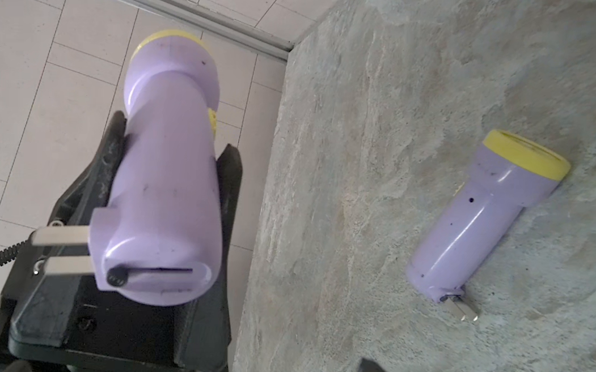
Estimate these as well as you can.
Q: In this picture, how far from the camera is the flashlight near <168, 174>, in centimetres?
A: I'd say 13 centimetres.
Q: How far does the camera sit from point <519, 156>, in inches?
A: The camera is 11 inches from point <519, 156>.
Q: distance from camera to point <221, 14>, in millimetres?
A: It's about 698 millimetres away.
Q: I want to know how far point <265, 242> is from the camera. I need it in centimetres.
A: Depth: 66 centimetres.
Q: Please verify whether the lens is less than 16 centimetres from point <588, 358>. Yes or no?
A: no
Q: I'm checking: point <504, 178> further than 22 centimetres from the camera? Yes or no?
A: yes
